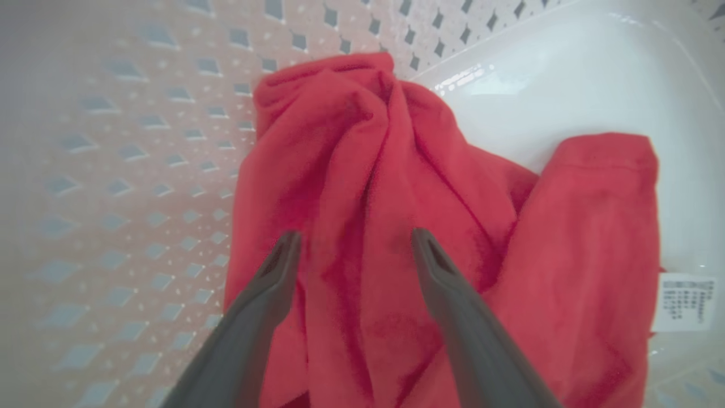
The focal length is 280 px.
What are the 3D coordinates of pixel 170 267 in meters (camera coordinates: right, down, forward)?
(-0.107, 0.029, 0.149)

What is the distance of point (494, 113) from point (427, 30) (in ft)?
0.19

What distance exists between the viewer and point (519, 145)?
0.15m

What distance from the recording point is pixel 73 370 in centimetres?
10.1

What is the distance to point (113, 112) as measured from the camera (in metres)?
0.09

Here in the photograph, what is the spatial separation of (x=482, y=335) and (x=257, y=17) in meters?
0.12

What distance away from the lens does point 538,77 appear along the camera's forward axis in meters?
0.14

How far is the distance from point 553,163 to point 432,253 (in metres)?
0.10

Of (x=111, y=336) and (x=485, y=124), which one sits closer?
(x=111, y=336)

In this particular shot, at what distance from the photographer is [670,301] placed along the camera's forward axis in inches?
4.91

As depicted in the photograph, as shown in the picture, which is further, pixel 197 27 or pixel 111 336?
pixel 111 336

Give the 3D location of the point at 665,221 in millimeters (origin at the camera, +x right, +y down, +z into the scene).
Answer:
(145, 3, 126)

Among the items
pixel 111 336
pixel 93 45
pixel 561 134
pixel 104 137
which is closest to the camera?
pixel 93 45

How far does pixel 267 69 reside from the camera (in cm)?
11.5

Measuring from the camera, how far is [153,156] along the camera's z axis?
117 millimetres

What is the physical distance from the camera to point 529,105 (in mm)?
150

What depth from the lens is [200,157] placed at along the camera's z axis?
13.4 centimetres

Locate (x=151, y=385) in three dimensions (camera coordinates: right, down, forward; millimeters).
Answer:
(-102, 81, 125)

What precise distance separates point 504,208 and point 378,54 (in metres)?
0.09

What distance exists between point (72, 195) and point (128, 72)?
5.7 cm

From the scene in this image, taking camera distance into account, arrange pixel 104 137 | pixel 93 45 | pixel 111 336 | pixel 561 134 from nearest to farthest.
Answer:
pixel 93 45 < pixel 104 137 < pixel 111 336 < pixel 561 134

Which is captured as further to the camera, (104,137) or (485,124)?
(485,124)

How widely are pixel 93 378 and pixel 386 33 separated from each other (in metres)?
0.20
